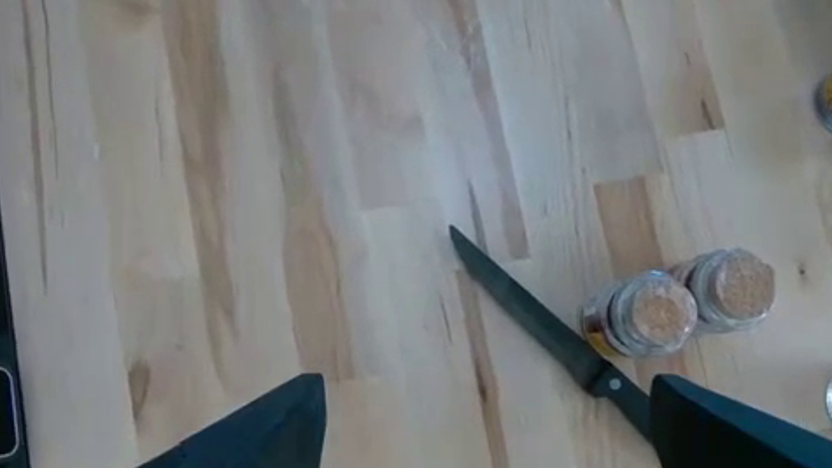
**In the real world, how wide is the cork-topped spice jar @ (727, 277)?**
1.4in

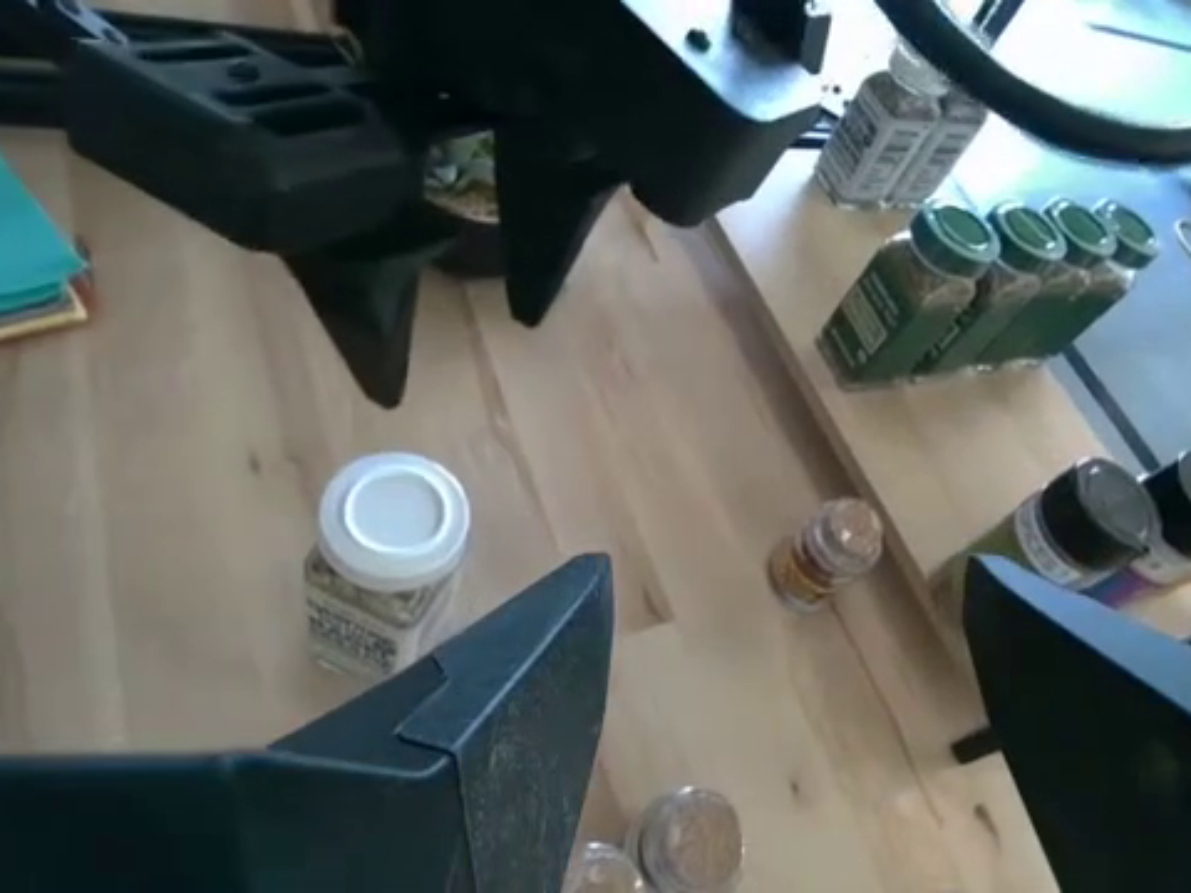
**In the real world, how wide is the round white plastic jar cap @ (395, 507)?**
1.7in

